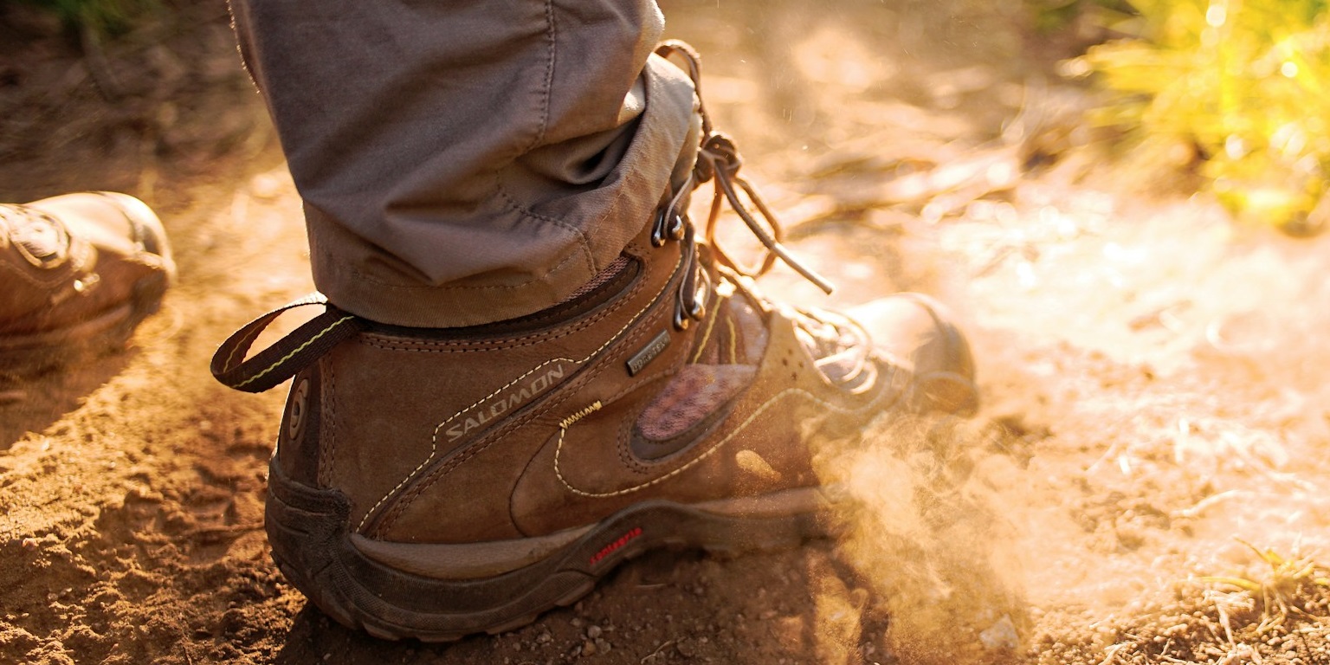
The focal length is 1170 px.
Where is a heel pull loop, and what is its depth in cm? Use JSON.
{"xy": [280, 349], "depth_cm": 40.4}
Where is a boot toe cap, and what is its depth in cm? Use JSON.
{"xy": [925, 350], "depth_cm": 51.9}
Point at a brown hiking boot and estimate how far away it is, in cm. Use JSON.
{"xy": [575, 429], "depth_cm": 43.5}
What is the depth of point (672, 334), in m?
0.448
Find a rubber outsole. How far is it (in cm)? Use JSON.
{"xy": [498, 595], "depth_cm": 43.6}
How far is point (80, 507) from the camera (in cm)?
46.9
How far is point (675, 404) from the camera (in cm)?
45.8
